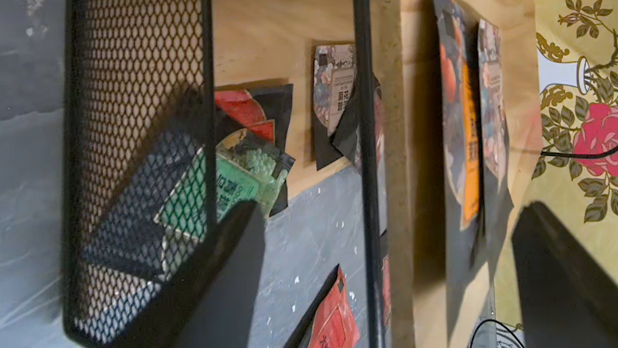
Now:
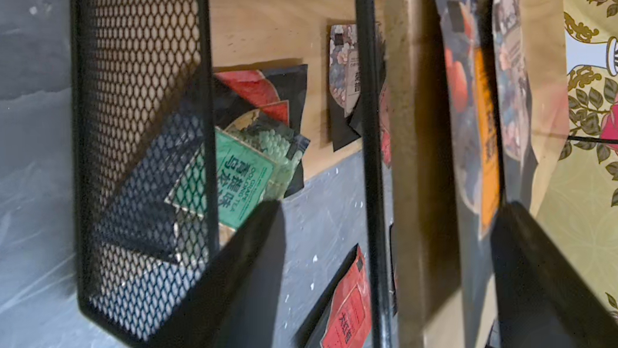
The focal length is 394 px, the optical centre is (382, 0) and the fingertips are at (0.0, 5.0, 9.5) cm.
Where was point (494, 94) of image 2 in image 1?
[477, 106]
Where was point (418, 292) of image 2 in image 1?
[408, 286]
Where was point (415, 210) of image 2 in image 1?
[407, 213]
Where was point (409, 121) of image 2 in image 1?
[402, 133]
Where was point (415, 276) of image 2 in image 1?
[406, 272]
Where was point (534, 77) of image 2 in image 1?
[509, 96]
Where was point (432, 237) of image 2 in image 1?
[420, 233]
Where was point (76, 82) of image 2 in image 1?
[68, 102]
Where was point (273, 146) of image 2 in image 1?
[260, 165]
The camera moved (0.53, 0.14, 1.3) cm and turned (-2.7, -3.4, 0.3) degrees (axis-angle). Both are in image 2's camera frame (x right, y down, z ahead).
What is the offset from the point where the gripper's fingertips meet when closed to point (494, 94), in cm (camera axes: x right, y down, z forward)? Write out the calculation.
Same point in image 1: (477, 106)
Lens distortion: small
Without the rotation = (477, 106) rotated by (2.7, 3.4, -0.3) degrees = (501, 87)
Disparity in x = 501 - 494 = 7 px, too small to triangulate
Depth by eye ≈ 12.7 cm
Right of the camera ≈ 3.6 cm
Down from the camera ≈ 2.8 cm
Offset = (right, down, depth) - fingertips = (3.6, 2.8, 12.7) - (0.0, 5.0, 9.5) = (3.6, -2.2, 3.2) cm
Would closing now pinch that exact spot? no
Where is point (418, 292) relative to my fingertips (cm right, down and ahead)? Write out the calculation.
Same point in image 1: (408, 286)
Lens distortion: small
Without the rotation = (408, 286) rotated by (2.7, 3.4, -0.3) degrees = (432, 260)
Disparity in y = 260 - 292 = -32 px
Pixels from centre = 260 - 0 = 260 px
Depth = (focal length × move down - pixels from centre × move ahead) / disparity = (394 × 0.14 - 260 × 1.3) / (-32) = (55.16 - 338) / (-32) = -282.84 / (-32) = 8.8 cm
Right of the camera ≈ 0.8 cm
Down from the camera ≈ 6.1 cm
Offset = (right, down, depth) - fingertips = (0.8, 6.1, 8.8) - (0.0, 5.0, 9.5) = (0.8, 1.1, -0.7) cm
Would closing now pinch that exact spot? yes
